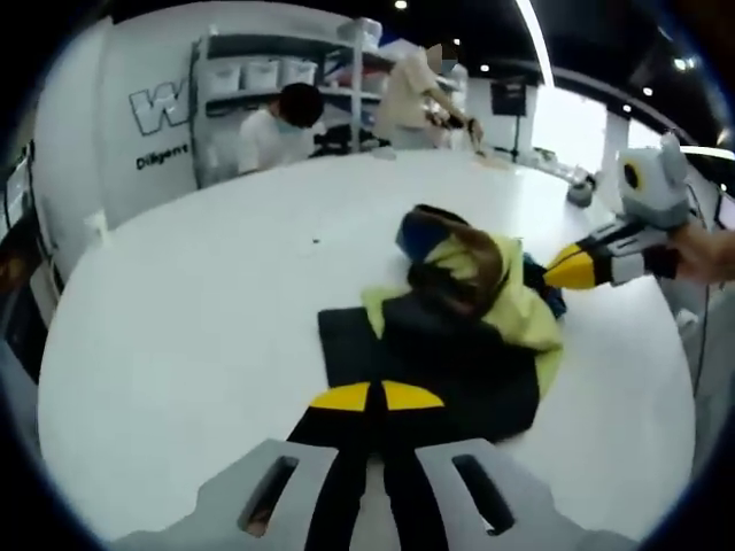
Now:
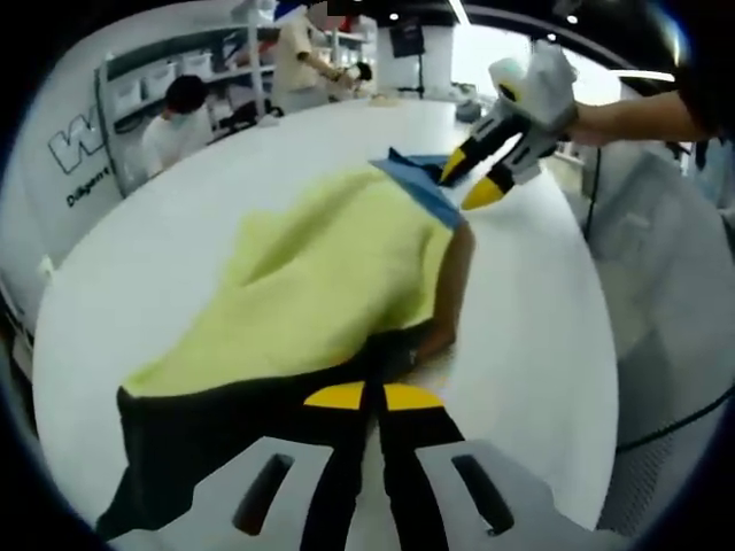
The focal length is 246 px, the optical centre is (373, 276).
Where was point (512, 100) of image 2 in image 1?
moved
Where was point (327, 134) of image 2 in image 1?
[479, 191]
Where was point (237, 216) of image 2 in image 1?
hidden
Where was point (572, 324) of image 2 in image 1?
out of view
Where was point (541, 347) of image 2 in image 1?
out of view
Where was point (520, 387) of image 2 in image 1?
out of view
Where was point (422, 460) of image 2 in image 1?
on the gripper
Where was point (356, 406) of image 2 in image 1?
on the gripper
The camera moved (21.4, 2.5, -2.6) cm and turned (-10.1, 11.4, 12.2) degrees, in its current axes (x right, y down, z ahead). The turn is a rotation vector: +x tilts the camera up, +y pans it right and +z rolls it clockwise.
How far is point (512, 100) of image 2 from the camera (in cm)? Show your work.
Same point in image 1: it moved, so can't triangulate
Depth ~ 15.9 cm
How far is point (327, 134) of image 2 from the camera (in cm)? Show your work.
Same point in image 1: (479, 191)
Lens distortion: too large to triangulate
Depth ~ 55.6 cm
